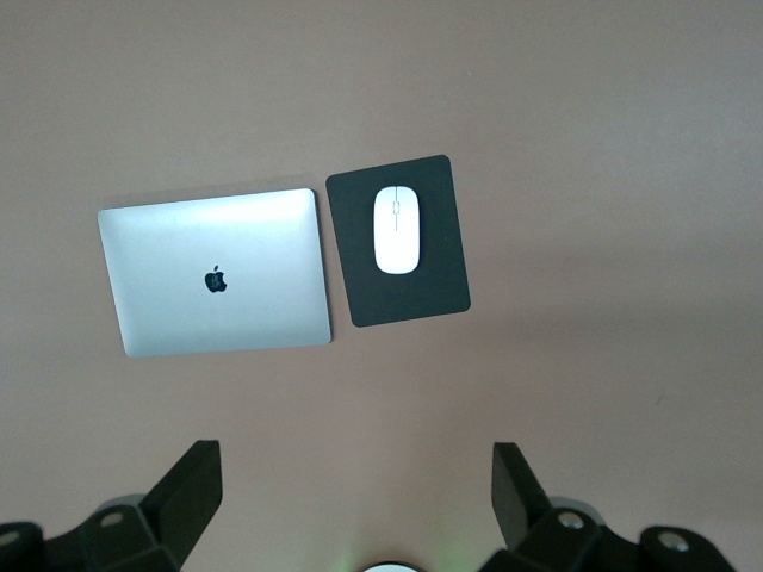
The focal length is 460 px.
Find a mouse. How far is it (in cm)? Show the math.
Position in the image: (396, 205)
Opposite edges: (396, 186), (396, 273)
Span in pixels = 273 − 186 = 87 px
True span ≈ 11.2 cm
Depth = focal length × true span / span in pixels = 460 × 11.2 / 87 = 59.2 cm
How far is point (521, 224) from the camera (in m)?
0.599
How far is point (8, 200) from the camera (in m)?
0.633
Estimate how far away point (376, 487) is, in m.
0.681
